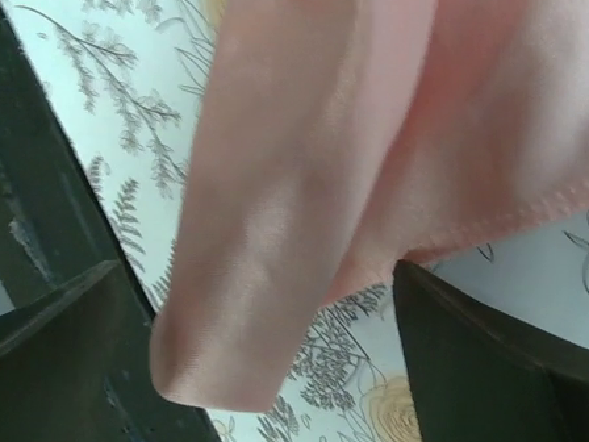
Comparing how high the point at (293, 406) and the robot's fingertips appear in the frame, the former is lower.
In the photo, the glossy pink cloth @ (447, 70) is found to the right of the gripper.
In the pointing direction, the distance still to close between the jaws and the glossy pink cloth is 0.019 metres.
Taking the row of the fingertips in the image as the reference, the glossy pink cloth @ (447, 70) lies above it.
